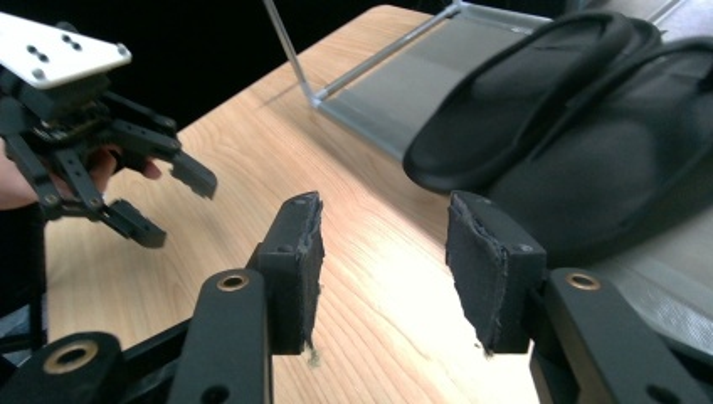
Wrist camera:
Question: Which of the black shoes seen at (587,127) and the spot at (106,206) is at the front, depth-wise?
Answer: Between the spot at (106,206) and the black shoes seen at (587,127), the nearer to the camera turns out to be the spot at (106,206).

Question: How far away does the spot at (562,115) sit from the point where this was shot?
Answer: The camera sees the spot at (562,115) at a depth of 272 millimetres.

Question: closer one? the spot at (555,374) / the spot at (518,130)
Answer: For the spot at (555,374) versus the spot at (518,130), closer to the camera is the spot at (555,374).

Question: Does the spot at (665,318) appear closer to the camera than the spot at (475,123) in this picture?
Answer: Yes.

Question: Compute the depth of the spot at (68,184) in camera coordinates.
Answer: From the viewpoint of this photo, the spot at (68,184) is 239 millimetres away.

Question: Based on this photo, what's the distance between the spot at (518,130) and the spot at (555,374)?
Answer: A straight line from the spot at (518,130) to the spot at (555,374) would be 256 millimetres long.

